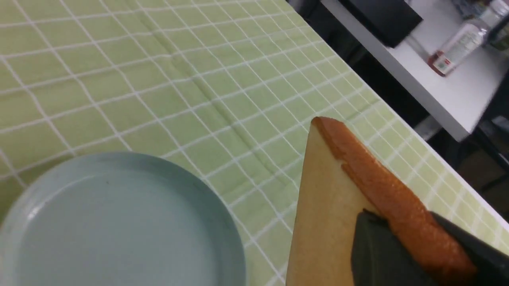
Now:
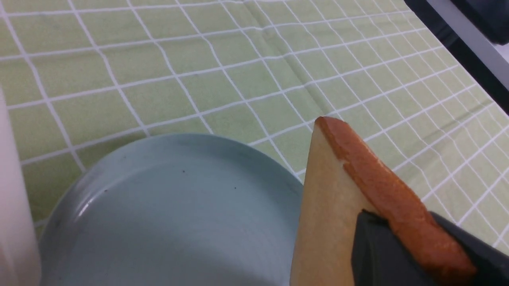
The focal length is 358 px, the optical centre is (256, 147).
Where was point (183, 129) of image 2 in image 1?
[105, 148]
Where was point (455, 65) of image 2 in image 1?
[348, 71]
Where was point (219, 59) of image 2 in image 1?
[132, 86]
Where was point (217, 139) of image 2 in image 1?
[132, 154]
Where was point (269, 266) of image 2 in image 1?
[180, 247]
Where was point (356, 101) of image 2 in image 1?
[257, 111]
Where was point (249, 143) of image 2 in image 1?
[163, 155]
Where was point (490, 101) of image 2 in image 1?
[377, 100]
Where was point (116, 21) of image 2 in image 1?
[40, 62]
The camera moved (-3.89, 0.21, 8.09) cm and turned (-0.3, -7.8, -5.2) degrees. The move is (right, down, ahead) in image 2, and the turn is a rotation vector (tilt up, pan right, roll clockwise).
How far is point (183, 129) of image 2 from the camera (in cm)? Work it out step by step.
Match in image 1: (105, 148)
Lens distortion: small
Without the rotation = (105, 148) rotated by (0.3, 7.8, 5.2) degrees = (160, 135)
Disparity in x = 160 - 183 = -23 px
Pixels from centre = 160 - 256 = -96 px
Depth = (focal length × move right - pixels from centre × move ahead) / disparity = (358 × (-3.89) - (-96) × 8.09) / (-23) = (-1392.62 - (-776.64)) / (-23) = -615.98 / (-23) = 26.8 cm
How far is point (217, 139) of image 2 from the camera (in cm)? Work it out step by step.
Match in image 1: (132, 154)
Lens distortion: small
Without the rotation = (132, 154) rotated by (0.3, 7.8, 5.2) degrees = (184, 143)
Disparity in x = 184 - 217 = -33 px
Pixels from centre = 184 - 256 = -72 px
Depth = (focal length × move right - pixels from centre × move ahead) / disparity = (358 × (-3.89) - (-72) × 8.09) / (-33) = (-1392.62 - (-582.48)) / (-33) = -810.14 / (-33) = 24.5 cm
